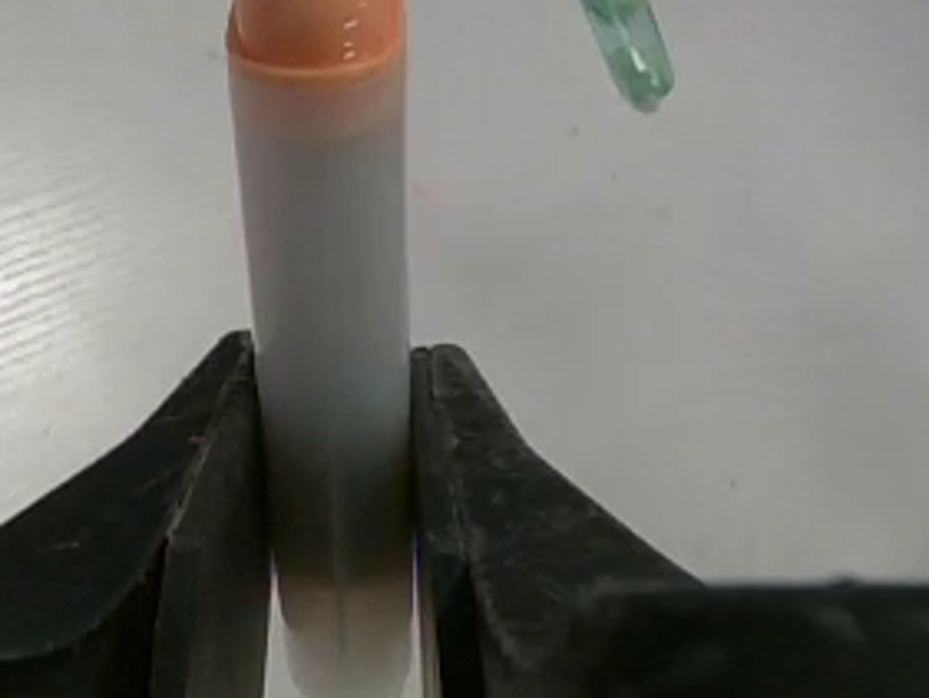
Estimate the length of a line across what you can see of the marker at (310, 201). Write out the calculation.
Actual span ≈ 1.3 cm
Edge pixels: (244, 202), (403, 200)
Apparent span = √((403 − 244)² + (202 − 200)²) = 159 px
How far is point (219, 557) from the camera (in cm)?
8.5
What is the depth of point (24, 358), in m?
0.312
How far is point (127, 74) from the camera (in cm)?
36.6
